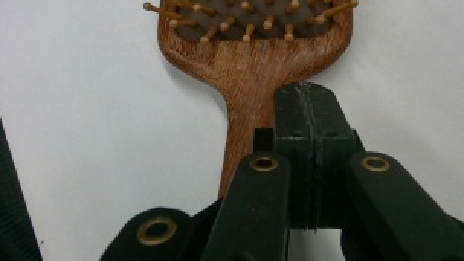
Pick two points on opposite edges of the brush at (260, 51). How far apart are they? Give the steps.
Physical size ≈ 7.4 cm
Edge pixels: (162, 51), (344, 51)
Size in pixels = 344 - 162 = 182 px
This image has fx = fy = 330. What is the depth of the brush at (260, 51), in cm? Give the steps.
Depth = focal length × physical size / size in pixels = 330 × 7.4 / 182 = 13.4 cm
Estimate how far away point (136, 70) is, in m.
0.150
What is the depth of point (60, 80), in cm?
15.1
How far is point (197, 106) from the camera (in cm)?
14.1
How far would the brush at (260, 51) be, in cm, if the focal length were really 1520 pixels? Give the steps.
Depth = focal length × physical size / size in pixels = 1520 × 7.4 / 182 = 61.8 cm
